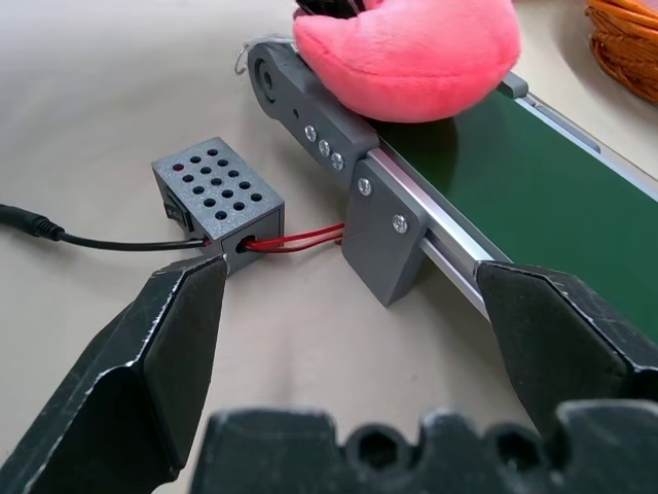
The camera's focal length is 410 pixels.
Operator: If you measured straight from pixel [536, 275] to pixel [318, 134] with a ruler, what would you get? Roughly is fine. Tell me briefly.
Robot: 131 mm or so.
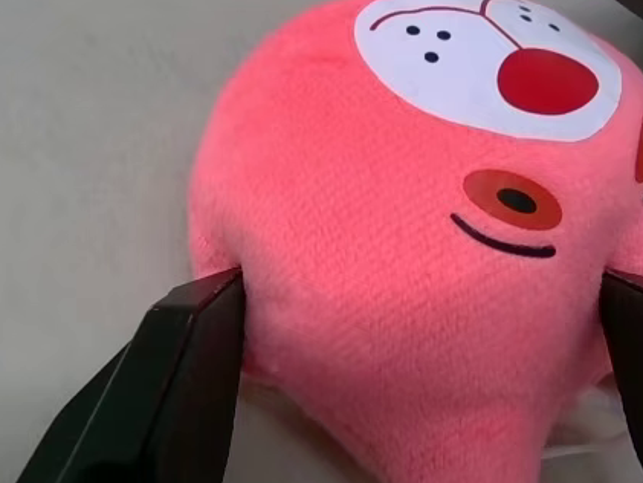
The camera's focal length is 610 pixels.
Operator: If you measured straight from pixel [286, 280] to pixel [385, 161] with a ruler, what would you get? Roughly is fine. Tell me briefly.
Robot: 22 mm or so.
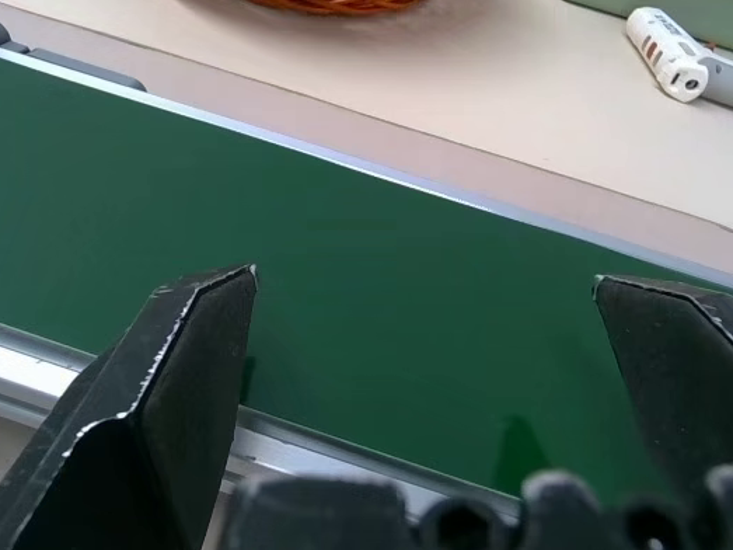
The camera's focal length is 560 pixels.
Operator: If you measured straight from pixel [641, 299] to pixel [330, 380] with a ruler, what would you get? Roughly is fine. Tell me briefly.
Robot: 59 mm or so.
